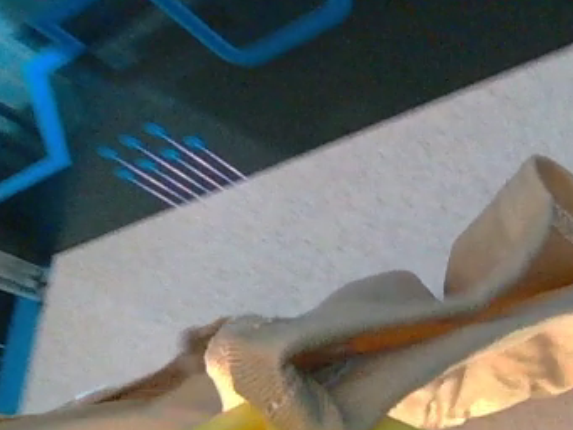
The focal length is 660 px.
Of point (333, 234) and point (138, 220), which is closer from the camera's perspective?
point (333, 234)

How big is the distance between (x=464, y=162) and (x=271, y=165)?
0.23m

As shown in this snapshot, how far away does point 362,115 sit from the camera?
638 millimetres

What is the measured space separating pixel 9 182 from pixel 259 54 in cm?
37.5

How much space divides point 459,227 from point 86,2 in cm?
35.6

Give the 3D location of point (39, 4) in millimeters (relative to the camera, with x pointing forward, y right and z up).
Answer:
(526, -200, 171)

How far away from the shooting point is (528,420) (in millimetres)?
455

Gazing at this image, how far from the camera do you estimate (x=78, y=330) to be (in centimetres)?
82.7

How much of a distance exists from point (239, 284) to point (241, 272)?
1.3cm

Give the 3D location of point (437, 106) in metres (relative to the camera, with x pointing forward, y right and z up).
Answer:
(0.611, 0.142, 0.102)

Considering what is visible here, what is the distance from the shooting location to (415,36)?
1.782ft

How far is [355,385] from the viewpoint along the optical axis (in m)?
0.09

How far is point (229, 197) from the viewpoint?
29.32 inches

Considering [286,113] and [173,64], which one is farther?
[286,113]

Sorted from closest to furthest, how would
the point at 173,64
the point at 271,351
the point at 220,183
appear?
the point at 271,351, the point at 173,64, the point at 220,183

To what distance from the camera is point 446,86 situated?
23.48 inches

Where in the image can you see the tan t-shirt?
(508, 311)

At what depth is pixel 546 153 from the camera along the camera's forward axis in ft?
1.71
